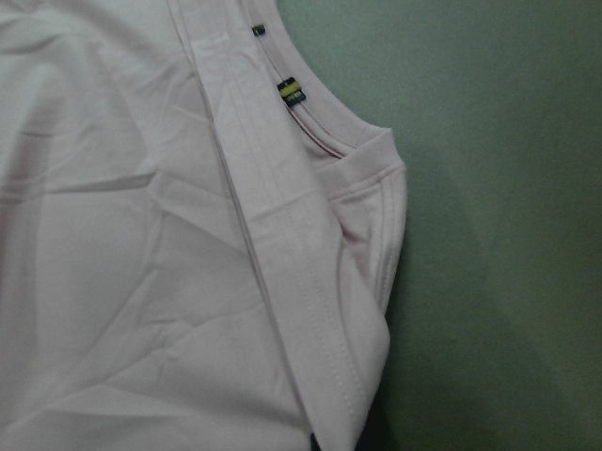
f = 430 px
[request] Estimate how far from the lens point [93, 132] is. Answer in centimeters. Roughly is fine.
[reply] Looks like 26 centimeters.
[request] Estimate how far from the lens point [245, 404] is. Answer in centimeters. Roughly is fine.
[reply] Looks like 21 centimeters.
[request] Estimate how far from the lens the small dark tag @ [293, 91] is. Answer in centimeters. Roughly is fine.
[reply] Looks like 25 centimeters.
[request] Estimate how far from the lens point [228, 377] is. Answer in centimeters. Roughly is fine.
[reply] Looks like 21 centimeters.
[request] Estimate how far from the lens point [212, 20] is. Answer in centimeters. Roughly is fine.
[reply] Looks like 28 centimeters.
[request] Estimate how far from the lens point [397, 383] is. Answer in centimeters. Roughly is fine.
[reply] Looks like 20 centimeters.
